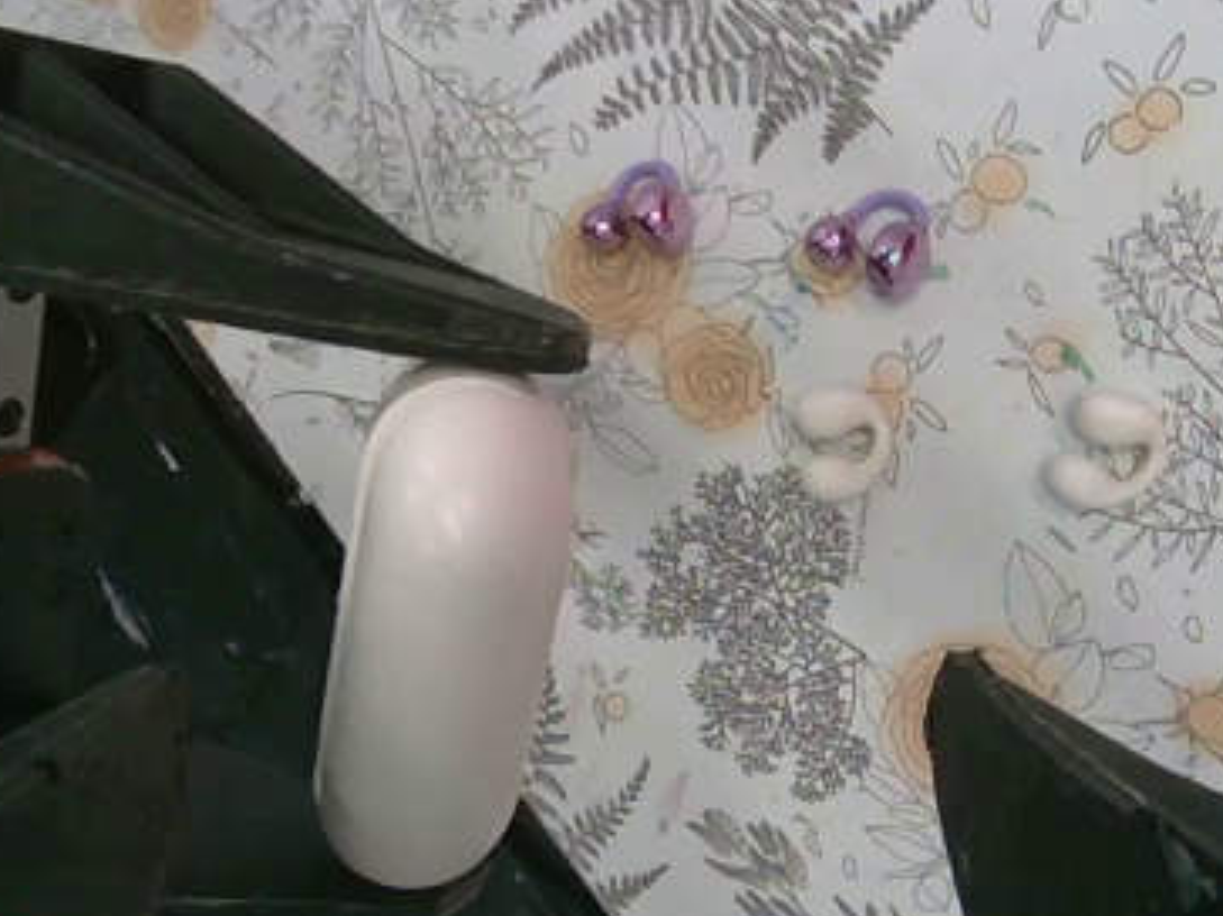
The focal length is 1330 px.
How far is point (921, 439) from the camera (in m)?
0.317
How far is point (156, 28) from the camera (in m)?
0.414
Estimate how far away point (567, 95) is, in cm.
35.5
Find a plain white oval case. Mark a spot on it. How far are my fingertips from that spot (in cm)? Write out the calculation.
Where the fingertips would meet: at (558, 694), depth ≈ 14.9 cm
Plain white oval case: at (459, 540), depth ≈ 14.3 cm
Ahead = object depth − fingertip depth = 14.3 − 14.9 = -0.6 cm
Right of the fingertips ≈ -1.1 cm
Down from the fingertips ≈ -1.7 cm
Total distance = √(ahead² + right² + down²) = √((-0.6)² + (-1.1)² + (-1.7)²) = 2.1 cm
